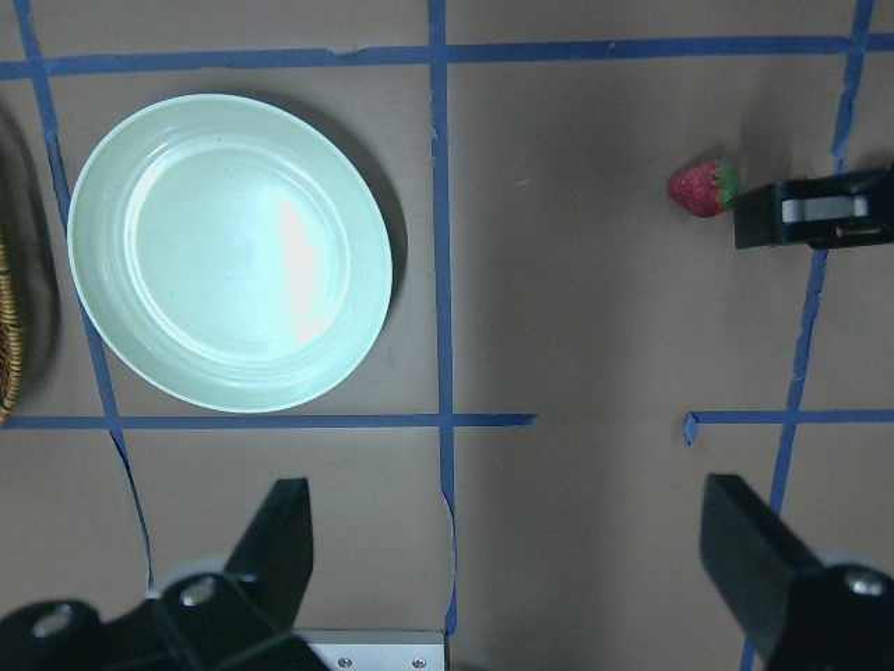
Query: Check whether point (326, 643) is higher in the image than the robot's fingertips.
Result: no
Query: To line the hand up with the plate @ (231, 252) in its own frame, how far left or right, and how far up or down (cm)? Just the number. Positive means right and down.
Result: -16.2, -3.6
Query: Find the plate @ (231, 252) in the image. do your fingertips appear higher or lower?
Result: lower
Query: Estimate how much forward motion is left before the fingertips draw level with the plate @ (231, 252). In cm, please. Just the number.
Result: 26.5
